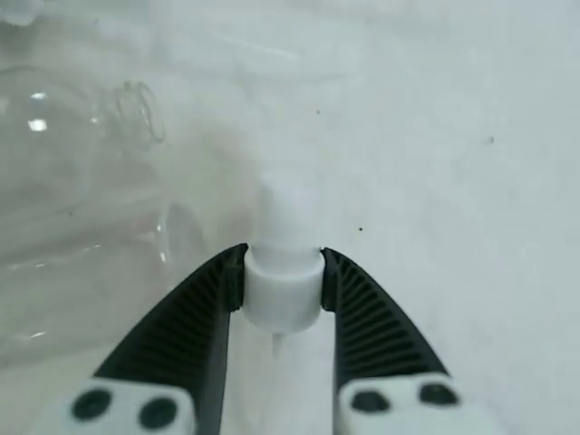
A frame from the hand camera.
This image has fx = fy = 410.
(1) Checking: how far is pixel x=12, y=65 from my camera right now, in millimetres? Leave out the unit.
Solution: 140
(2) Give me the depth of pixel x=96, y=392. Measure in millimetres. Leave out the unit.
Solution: 75
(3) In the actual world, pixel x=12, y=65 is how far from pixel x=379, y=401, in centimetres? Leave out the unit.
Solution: 15.6
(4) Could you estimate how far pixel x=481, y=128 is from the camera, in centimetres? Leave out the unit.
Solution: 14.2
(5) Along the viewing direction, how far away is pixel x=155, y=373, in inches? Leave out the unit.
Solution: 3.3
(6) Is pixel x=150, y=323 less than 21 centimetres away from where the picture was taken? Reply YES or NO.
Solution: YES
